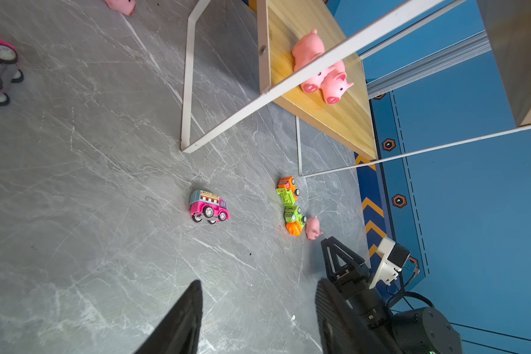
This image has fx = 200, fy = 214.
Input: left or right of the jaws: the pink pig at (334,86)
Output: right
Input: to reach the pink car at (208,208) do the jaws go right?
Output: no
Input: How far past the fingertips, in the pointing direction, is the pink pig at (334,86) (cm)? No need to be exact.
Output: 17 centimeters
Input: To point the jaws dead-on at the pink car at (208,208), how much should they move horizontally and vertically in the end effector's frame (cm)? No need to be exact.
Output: 6 centimeters to the left; 6 centimeters down
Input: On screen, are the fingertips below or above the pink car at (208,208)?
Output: below
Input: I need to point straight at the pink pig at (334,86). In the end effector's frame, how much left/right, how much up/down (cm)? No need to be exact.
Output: 8 centimeters to the right; 7 centimeters up
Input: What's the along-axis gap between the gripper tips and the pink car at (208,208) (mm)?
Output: 148 millimeters
